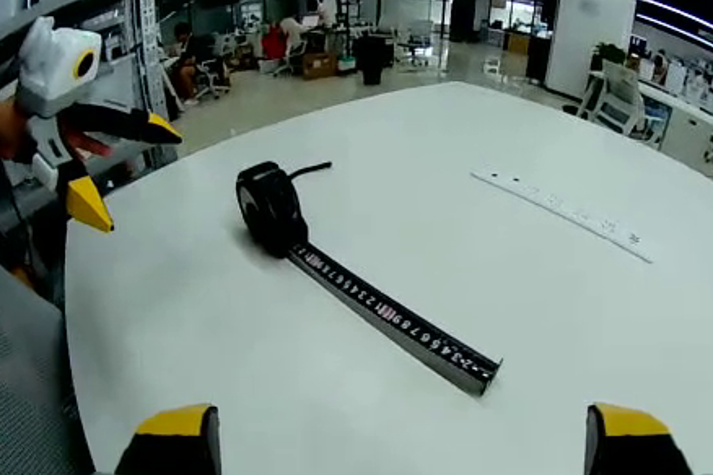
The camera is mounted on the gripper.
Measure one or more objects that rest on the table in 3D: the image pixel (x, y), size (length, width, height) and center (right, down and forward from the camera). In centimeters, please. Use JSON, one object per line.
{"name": "black tape measure", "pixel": [269, 204], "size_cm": [28.7, 6.5, 7.9], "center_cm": [-0.3, 1.9, 29.0]}

